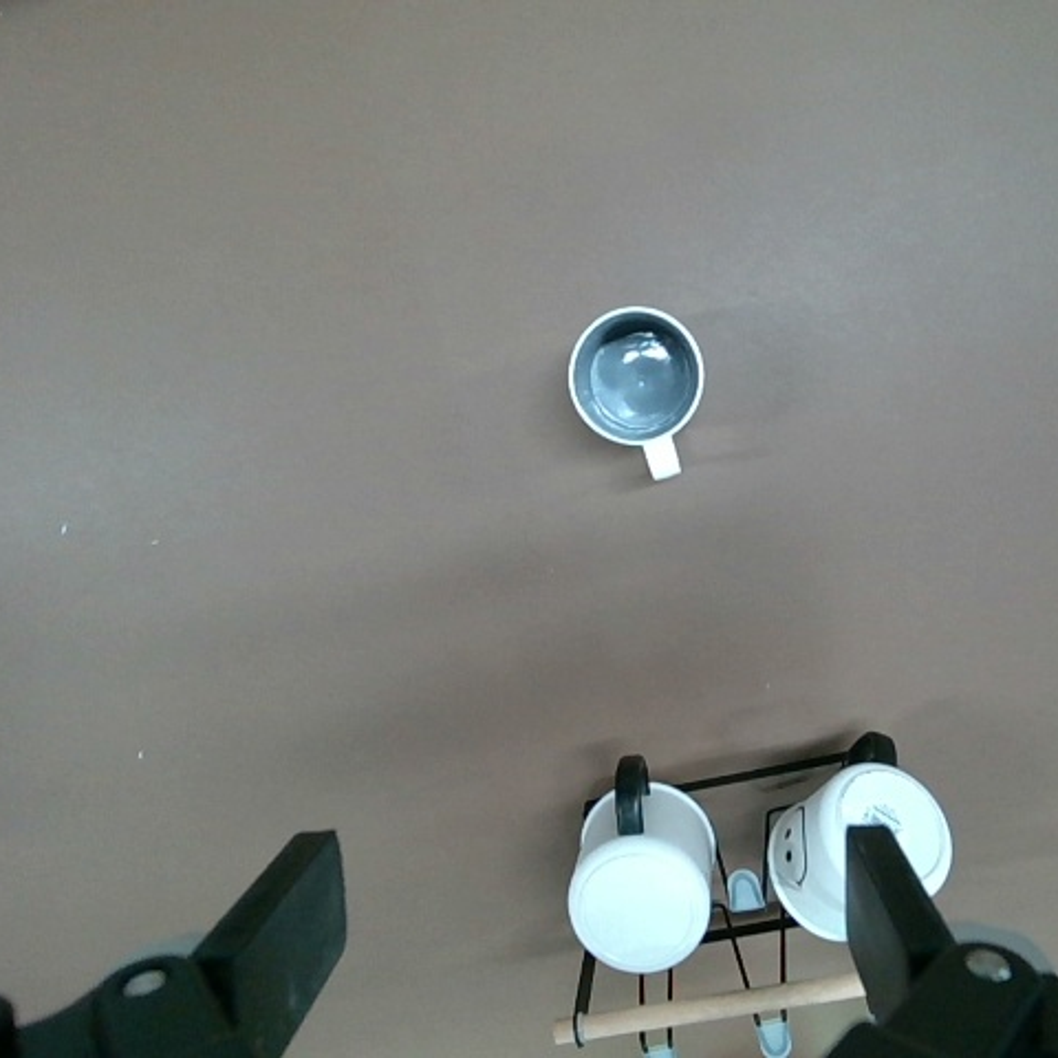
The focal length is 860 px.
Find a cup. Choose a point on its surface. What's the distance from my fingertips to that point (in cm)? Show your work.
Where the fingertips would meet: pixel (595, 842), depth ≈ 16.4 cm
Cup: pixel (633, 369), depth ≈ 57.2 cm
Forward = object depth - fingertip depth = 57.2 - 16.4 = 40.8 cm
Right of the fingertips ≈ -0.1 cm
Down from the fingertips ≈ -16.9 cm
Distance = sqrt(forward^2 + right^2 + down^2) = sqrt(40.8^2 + (-0.1)^2 + (-16.9)^2) = 44.2 cm
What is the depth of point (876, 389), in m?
0.603
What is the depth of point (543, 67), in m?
0.576
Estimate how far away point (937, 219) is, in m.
0.583
